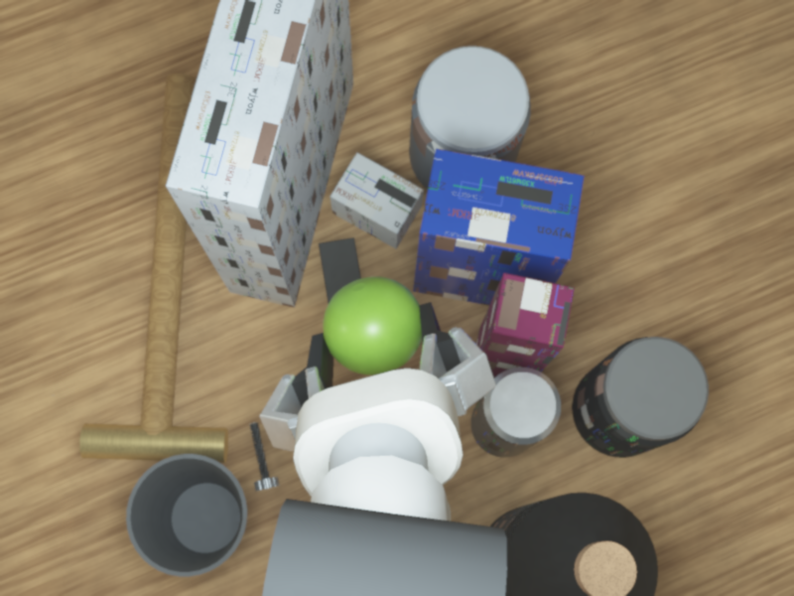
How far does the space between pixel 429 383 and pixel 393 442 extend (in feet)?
0.145

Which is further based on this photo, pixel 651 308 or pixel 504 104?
pixel 651 308

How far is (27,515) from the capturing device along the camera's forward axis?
93.5 cm

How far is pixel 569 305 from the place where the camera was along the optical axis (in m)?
0.766

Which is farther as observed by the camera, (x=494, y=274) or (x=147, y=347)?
(x=147, y=347)

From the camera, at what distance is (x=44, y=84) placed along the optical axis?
1006mm

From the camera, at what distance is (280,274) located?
0.852 meters

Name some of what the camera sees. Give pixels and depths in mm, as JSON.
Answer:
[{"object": "box", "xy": [493, 225], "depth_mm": 793}]

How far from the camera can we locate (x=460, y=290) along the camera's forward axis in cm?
93.7

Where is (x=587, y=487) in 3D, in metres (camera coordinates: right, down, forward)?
(0.149, 0.148, 0.944)

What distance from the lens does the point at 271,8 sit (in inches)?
27.80

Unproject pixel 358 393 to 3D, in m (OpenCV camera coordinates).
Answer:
(-0.020, 0.049, 0.618)

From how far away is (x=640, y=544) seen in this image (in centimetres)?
68.6

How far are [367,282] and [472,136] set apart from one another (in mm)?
203

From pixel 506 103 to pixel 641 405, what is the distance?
0.779 feet

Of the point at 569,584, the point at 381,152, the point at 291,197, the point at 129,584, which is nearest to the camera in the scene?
the point at 569,584

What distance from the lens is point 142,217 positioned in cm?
98.4

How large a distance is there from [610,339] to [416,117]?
9.54 inches
